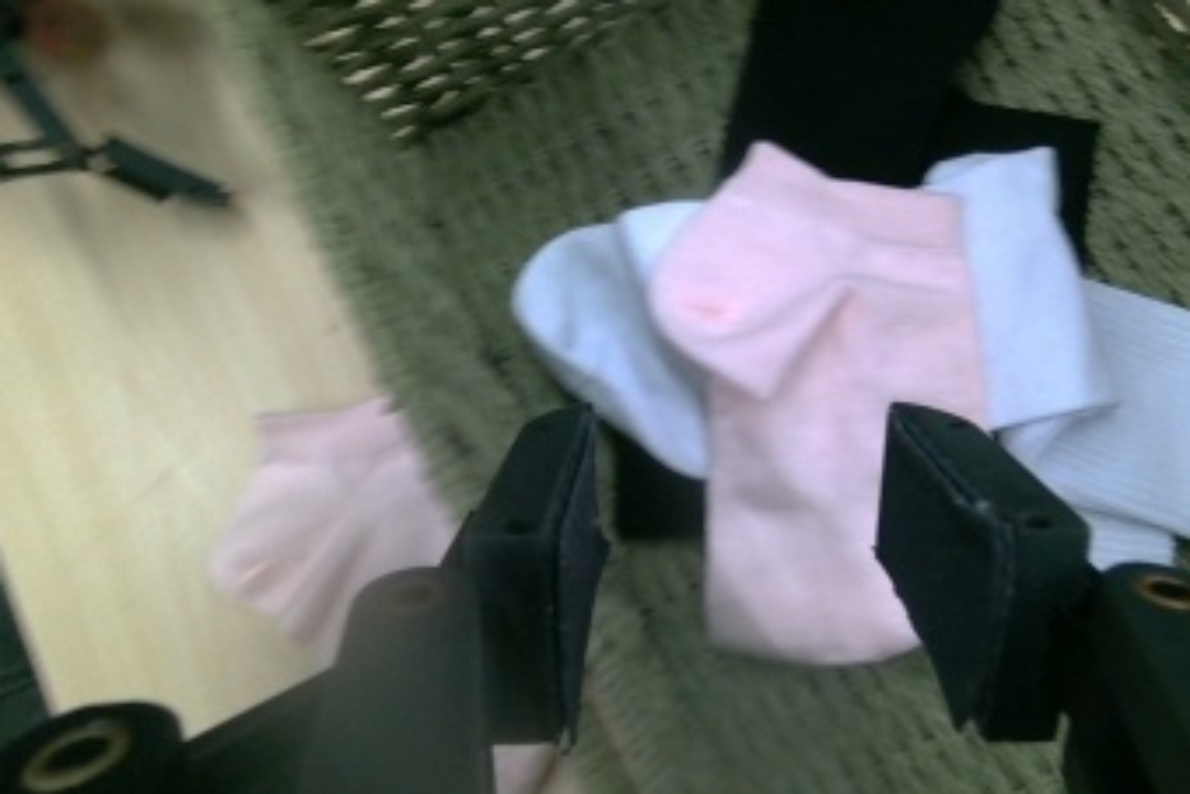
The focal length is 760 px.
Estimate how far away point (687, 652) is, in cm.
24.0
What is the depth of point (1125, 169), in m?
0.249
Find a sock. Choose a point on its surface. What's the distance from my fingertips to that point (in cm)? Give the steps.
Where the fingertips would meet: pixel (733, 477), depth ≈ 11.2 cm
Sock: pixel (813, 292), depth ≈ 21.6 cm
Ahead = object depth − fingertip depth = 21.6 − 11.2 = 10.4 cm
Right of the fingertips ≈ 3.1 cm
Down from the fingertips ≈ -4.5 cm
Distance = √(ahead² + right² + down²) = √(10.4² + 3.1² + (-4.5)²) = 11.7 cm
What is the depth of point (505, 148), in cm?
27.1
